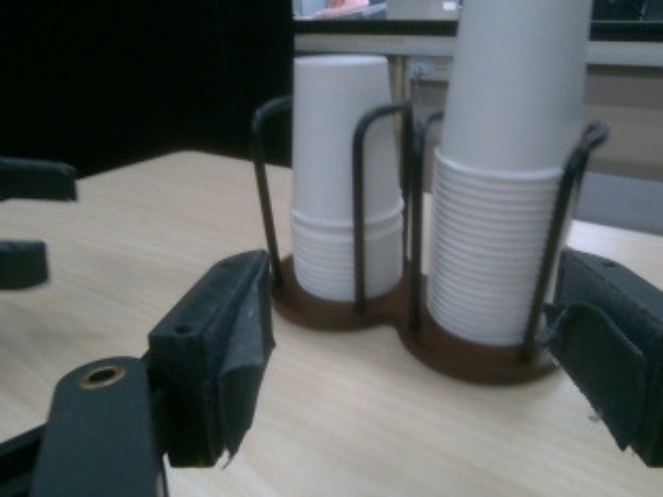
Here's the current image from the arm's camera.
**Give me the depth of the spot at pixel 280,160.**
61.5 in

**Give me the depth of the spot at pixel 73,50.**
47.5 in

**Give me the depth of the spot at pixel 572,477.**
7.2 in

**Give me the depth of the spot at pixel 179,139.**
57.8 in

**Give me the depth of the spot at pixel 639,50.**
48.6 in

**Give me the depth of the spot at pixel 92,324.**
12.1 in

